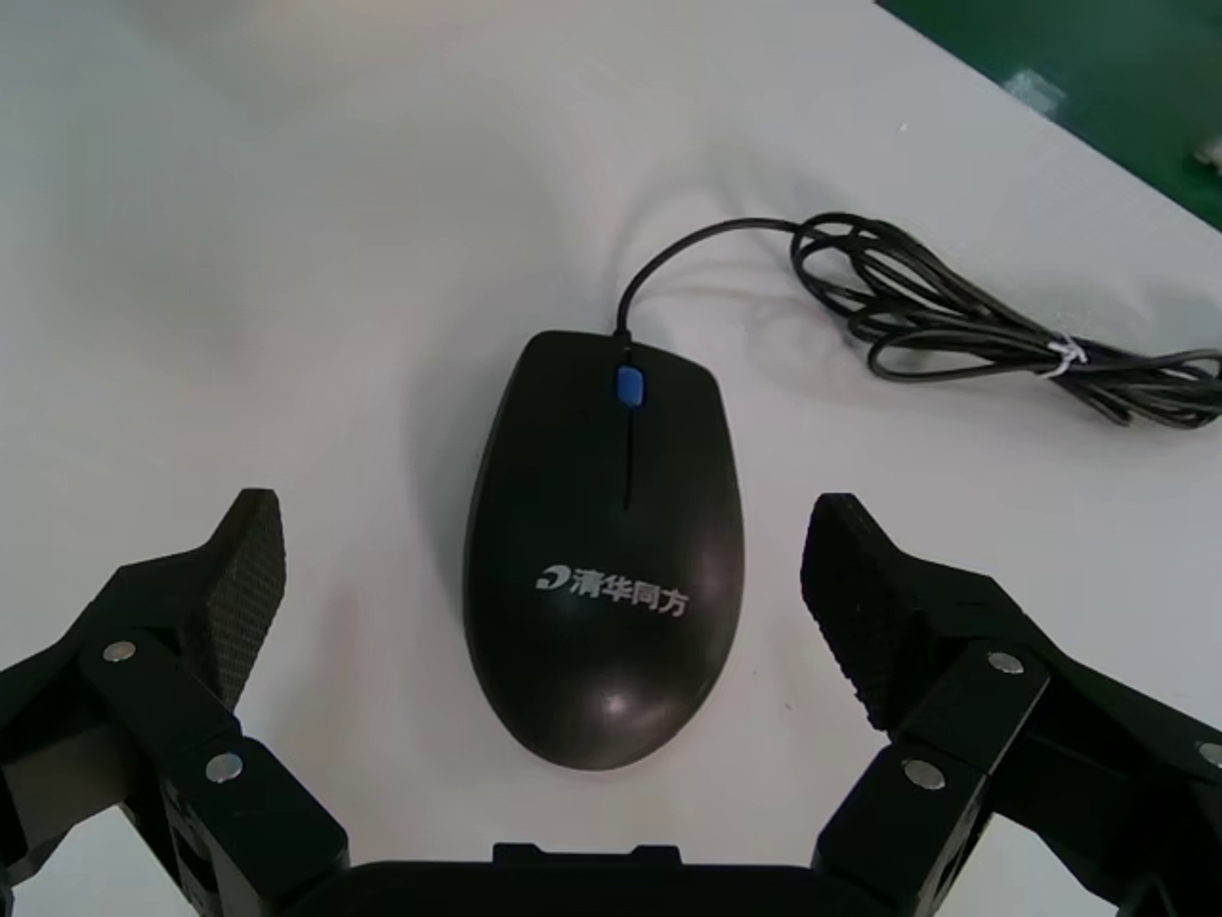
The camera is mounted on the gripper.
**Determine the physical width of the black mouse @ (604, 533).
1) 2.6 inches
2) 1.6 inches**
1) 2.6 inches

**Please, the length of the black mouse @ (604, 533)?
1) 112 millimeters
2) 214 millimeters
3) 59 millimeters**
1) 112 millimeters

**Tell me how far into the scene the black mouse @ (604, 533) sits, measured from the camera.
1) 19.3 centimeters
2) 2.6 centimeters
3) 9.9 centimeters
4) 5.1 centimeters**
1) 19.3 centimeters

